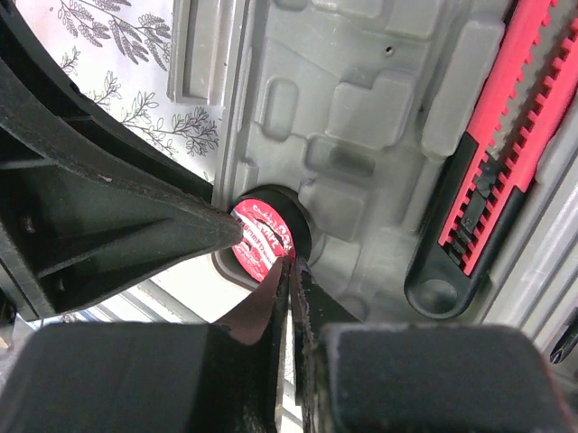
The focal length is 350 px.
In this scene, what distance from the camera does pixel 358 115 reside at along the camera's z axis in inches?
4.92

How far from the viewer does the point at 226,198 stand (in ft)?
0.527

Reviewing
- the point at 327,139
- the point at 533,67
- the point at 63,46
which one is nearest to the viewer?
the point at 533,67

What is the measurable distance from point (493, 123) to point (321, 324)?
0.271 feet

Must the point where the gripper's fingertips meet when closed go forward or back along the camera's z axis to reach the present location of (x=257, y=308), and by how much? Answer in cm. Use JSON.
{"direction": "back", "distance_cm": 6.1}

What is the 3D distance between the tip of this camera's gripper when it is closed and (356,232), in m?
0.031

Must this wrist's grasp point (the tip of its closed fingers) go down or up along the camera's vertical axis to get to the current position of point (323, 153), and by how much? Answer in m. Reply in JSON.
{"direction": "up", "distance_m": 0.046}

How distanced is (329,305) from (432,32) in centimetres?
9.3

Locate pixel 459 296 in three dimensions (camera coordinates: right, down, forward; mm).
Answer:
(60, 27, 127)

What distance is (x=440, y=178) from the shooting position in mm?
128

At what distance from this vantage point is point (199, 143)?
0.585 feet

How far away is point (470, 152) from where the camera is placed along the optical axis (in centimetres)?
11.3

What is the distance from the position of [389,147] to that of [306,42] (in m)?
0.050

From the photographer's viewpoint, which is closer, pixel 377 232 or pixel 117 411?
pixel 117 411

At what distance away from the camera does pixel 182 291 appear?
21.8 cm

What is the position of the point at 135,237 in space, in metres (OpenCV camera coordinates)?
(-0.060, 0.007, 0.134)

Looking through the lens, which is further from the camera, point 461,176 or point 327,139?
point 327,139

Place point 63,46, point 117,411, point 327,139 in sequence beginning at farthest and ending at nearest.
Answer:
point 63,46 > point 327,139 > point 117,411

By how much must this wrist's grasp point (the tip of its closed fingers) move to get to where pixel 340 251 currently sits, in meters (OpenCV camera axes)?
(0.022, -0.005, 0.006)

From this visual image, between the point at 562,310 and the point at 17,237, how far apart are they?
172mm

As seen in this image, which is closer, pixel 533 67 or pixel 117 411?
pixel 117 411

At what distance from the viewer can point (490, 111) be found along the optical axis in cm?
10.7

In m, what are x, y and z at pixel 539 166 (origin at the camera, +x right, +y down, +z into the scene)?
(0.075, -0.016, 0.106)

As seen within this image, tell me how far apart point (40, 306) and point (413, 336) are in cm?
13.4

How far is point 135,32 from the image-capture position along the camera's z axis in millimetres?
173

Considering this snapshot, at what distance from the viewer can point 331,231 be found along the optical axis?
146 mm
